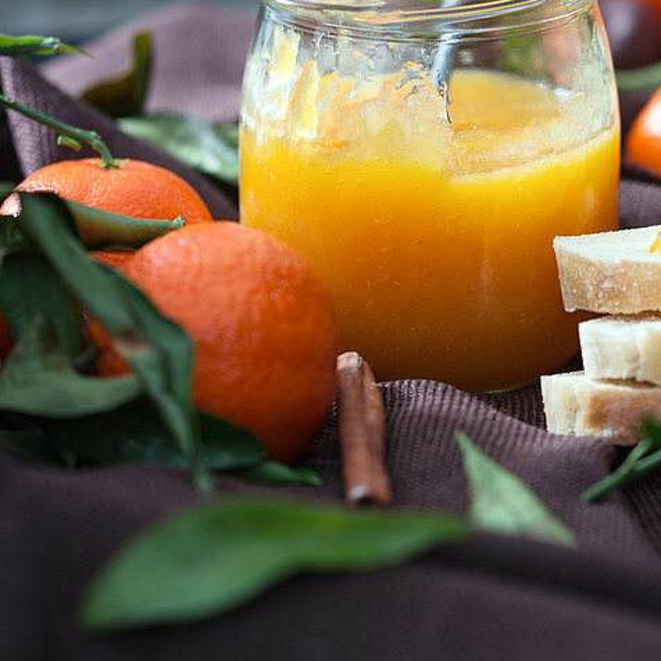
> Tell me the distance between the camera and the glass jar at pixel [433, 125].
47.9 cm
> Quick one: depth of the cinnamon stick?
44.0 cm
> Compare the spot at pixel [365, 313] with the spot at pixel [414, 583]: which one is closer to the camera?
the spot at pixel [414, 583]
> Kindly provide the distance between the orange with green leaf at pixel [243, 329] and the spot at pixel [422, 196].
6.3 cm
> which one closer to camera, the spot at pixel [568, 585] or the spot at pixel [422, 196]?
the spot at pixel [568, 585]
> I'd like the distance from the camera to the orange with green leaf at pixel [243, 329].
42.7 cm
